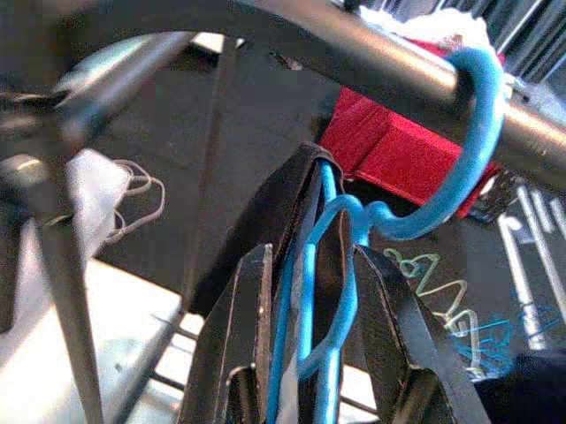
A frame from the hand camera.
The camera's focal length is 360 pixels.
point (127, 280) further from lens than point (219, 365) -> yep
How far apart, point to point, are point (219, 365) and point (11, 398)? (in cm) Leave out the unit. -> 93
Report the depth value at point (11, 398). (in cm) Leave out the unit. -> 73
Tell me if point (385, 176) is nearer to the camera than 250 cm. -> yep
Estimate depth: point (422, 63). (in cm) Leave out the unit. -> 11
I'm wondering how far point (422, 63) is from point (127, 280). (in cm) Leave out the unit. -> 99
